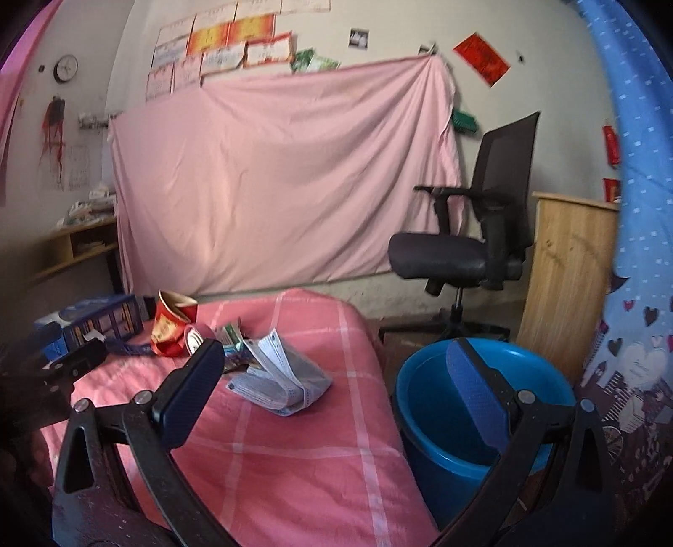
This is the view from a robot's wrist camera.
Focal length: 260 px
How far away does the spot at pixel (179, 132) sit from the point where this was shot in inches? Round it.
41
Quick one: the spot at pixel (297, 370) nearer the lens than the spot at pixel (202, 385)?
no
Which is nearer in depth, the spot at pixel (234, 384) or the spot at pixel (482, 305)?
spot at pixel (234, 384)
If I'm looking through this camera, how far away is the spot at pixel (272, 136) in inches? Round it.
43
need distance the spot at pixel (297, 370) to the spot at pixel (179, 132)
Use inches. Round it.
55
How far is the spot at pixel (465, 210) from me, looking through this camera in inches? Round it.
47
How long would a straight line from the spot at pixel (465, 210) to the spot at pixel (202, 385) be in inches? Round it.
54
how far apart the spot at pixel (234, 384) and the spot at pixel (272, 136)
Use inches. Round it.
46
